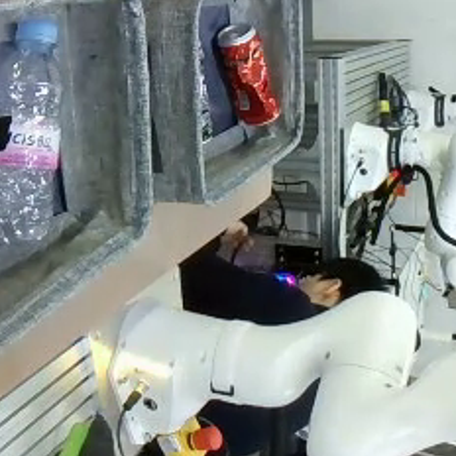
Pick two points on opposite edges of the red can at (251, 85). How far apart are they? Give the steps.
True size ~ 13.2 cm
Endpoints: (234, 26), (263, 125)
Size in pixels = sqrt((263 - 234)**2 + (125 - 26)**2) = 103 px
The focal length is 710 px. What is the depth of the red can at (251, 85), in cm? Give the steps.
Distance from the camera = focal length * true size / size in pixels = 710 * 13.2 / 103 = 91.0 cm
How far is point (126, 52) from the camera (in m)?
0.572
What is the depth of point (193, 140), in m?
0.676
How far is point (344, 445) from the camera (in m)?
0.816
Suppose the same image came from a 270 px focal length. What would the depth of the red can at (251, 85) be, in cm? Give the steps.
Distance from the camera = focal length * true size / size in pixels = 270 * 13.2 / 103 = 34.6 cm
